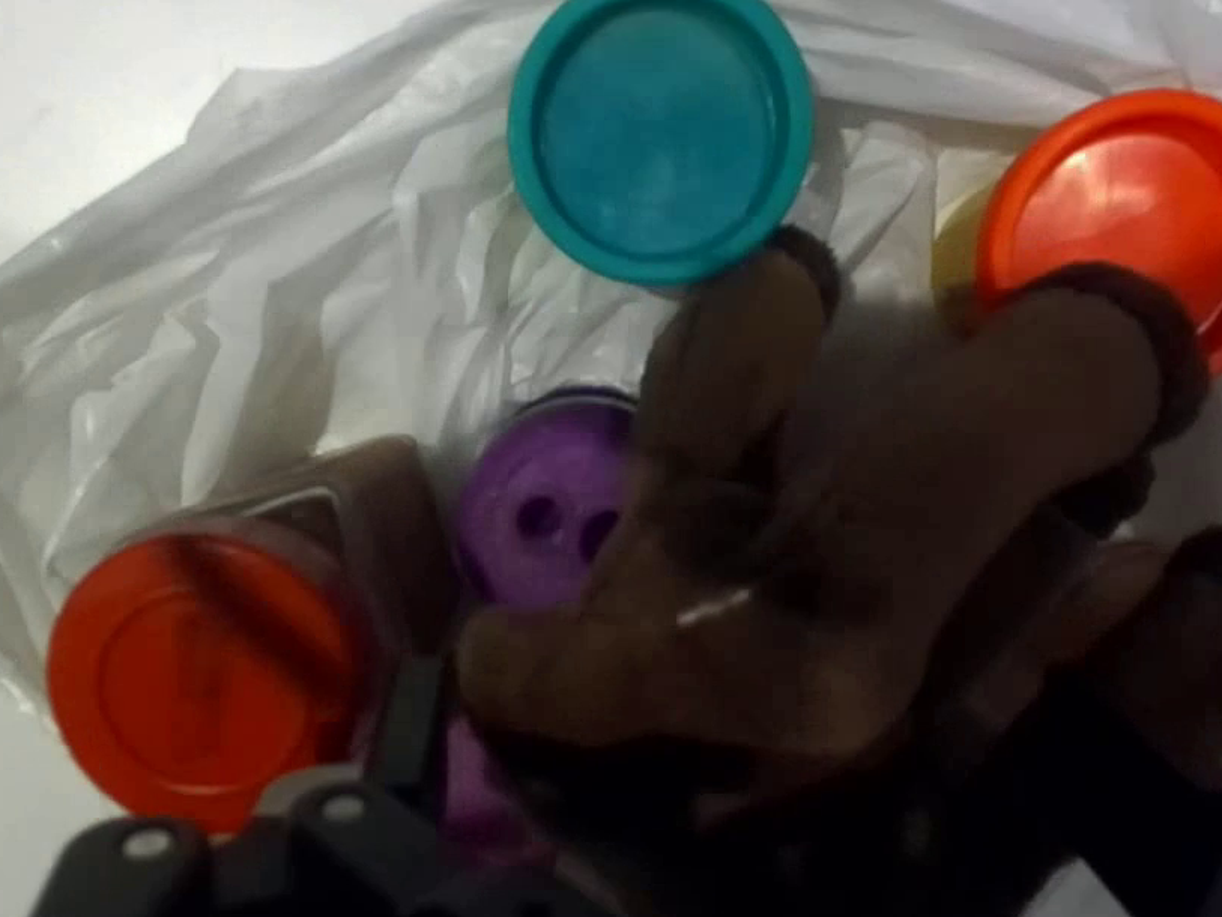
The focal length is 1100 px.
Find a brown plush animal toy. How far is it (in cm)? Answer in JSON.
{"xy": [865, 630], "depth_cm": 13.6}
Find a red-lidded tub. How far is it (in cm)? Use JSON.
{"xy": [1149, 212], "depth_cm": 18.8}
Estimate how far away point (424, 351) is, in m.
0.23
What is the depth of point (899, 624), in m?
0.14
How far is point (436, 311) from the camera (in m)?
0.22
